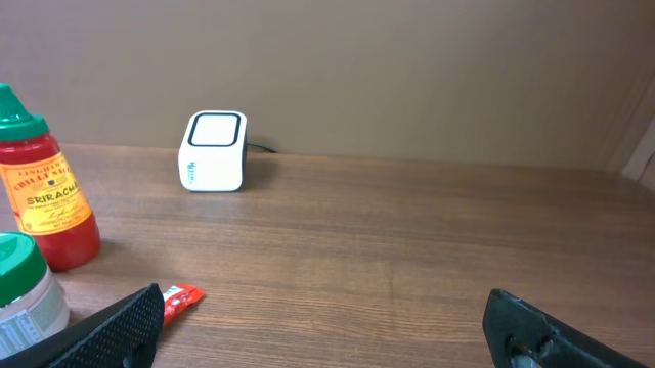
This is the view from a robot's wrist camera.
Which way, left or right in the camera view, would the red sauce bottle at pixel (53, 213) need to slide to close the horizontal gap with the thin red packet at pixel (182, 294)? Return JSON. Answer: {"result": "right"}
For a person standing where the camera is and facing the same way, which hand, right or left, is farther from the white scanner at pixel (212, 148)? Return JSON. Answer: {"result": "right"}
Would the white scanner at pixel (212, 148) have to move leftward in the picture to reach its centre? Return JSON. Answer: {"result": "no"}
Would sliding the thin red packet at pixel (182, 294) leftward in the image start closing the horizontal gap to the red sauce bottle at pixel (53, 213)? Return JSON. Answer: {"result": "yes"}
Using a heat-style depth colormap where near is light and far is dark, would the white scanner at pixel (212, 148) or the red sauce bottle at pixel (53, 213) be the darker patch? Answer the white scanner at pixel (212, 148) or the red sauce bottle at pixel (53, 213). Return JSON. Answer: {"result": "the white scanner"}
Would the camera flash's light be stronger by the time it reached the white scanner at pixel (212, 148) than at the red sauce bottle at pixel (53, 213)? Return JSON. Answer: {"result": "no"}
